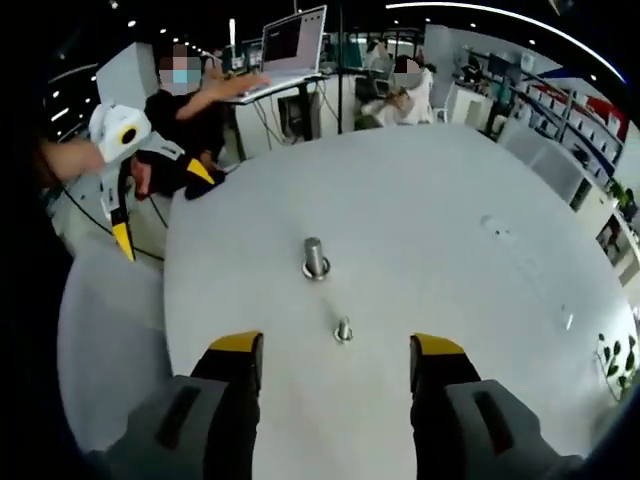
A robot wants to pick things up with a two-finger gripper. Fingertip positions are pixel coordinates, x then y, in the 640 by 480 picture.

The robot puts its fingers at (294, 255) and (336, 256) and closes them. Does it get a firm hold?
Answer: Yes

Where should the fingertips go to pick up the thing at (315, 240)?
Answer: [[296, 263], [332, 254]]

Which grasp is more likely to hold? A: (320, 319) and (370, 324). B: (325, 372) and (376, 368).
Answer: A

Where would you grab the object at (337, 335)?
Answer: [[320, 331], [368, 328]]

